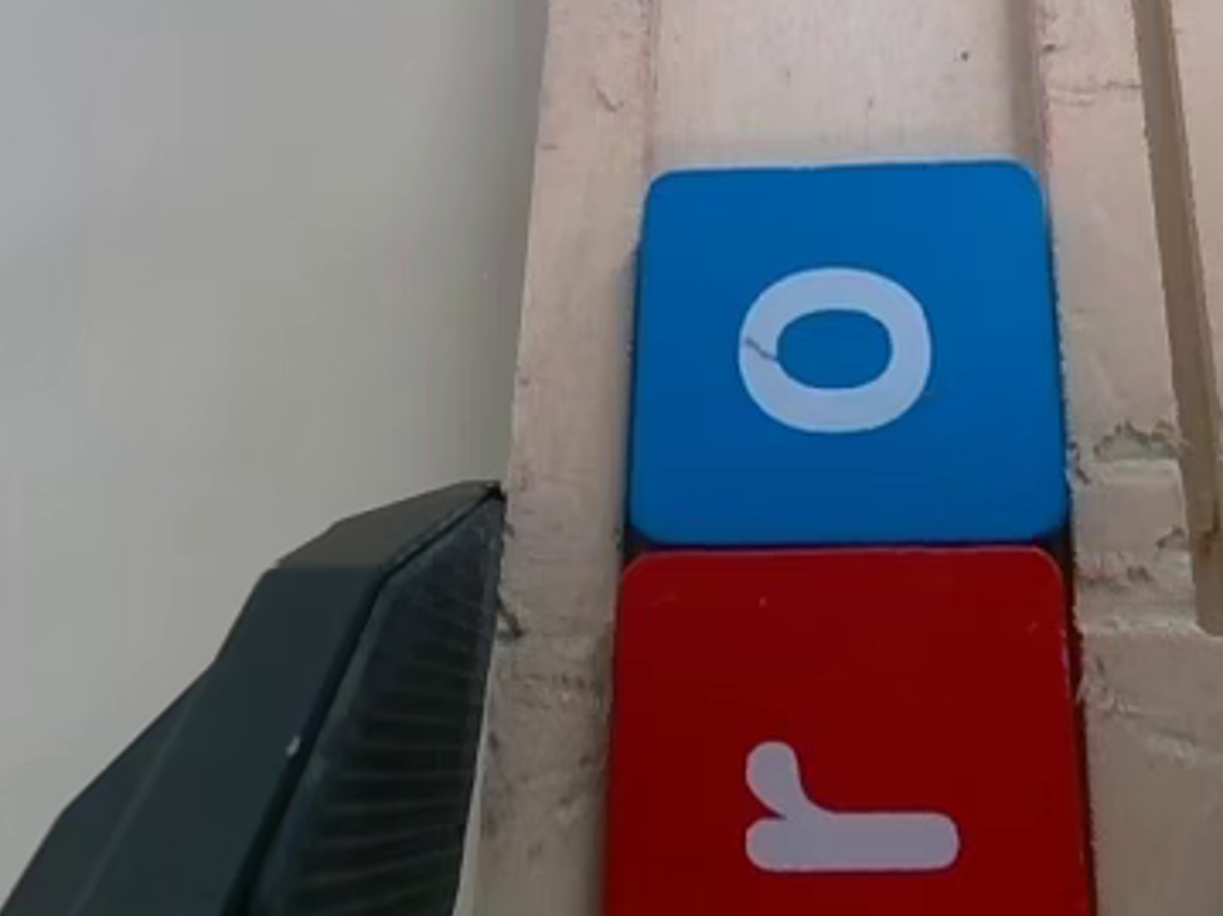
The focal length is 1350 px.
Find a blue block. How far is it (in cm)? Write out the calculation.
Pixel: (839, 325)
Edges: (635, 354), (1057, 354)
Size in pixels = 1057 - 635 = 422 px
Actual size ≈ 3.2 cm
Distance from the camera = focal length × actual size / size in pixels = 1350 × 3.2 / 422 = 10.2 cm
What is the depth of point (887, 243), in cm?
10.6
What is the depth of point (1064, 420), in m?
0.100
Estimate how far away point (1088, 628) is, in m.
0.098
